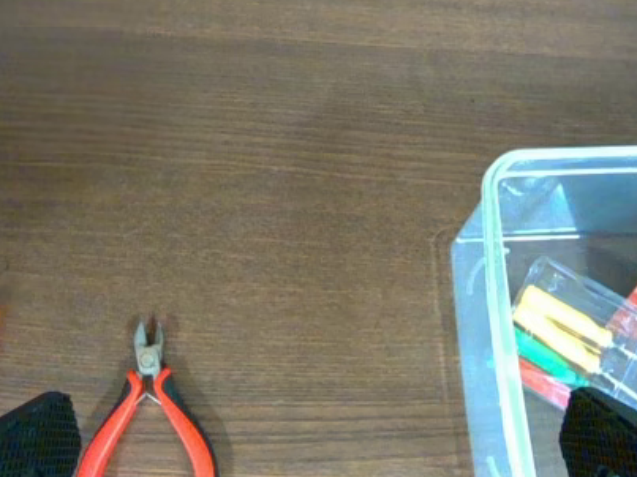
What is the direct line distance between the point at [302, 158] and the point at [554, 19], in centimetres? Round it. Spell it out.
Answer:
twenty-two centimetres
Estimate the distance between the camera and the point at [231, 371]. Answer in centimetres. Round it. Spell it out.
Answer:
twenty-nine centimetres
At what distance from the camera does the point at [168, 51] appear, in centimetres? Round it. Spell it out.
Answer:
thirty-six centimetres
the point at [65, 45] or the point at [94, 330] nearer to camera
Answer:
the point at [94, 330]
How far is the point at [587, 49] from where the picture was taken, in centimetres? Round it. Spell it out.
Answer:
thirty-seven centimetres
